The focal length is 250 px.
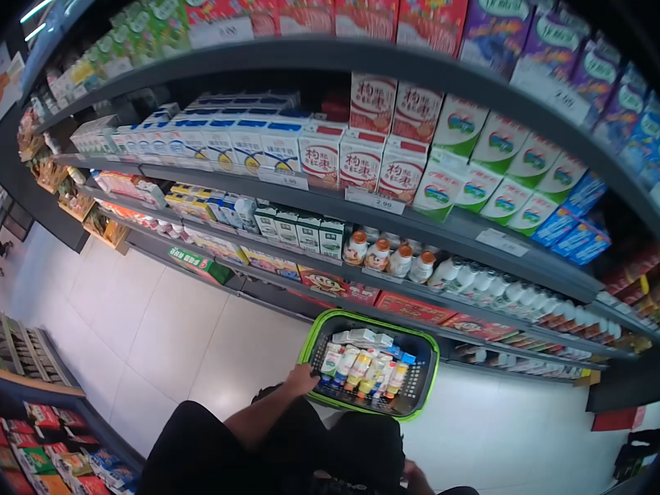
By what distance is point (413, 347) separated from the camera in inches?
41.35

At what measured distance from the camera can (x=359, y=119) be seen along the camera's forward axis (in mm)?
355

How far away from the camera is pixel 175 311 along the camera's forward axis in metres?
1.308

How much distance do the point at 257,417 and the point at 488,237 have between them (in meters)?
0.573

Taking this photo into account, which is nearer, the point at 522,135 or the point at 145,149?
the point at 522,135

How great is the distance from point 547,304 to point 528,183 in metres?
0.415

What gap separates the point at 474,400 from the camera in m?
1.142

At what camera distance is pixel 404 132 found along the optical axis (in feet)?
1.162

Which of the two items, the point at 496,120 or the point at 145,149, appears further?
the point at 145,149

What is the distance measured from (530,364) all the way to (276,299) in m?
1.483

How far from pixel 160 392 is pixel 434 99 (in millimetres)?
1984

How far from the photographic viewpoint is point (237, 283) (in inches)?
53.93

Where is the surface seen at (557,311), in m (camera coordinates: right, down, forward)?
(0.671, 0.177, 0.496)

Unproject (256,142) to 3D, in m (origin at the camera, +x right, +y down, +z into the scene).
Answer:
(-0.124, -0.180, 0.390)

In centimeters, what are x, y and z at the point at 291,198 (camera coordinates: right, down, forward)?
(-9.4, -11.9, 60.5)

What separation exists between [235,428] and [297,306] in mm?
975

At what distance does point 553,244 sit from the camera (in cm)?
37.1

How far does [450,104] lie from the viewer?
0.284m

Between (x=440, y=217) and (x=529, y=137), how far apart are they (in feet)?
0.695

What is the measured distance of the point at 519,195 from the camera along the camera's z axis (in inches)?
13.32
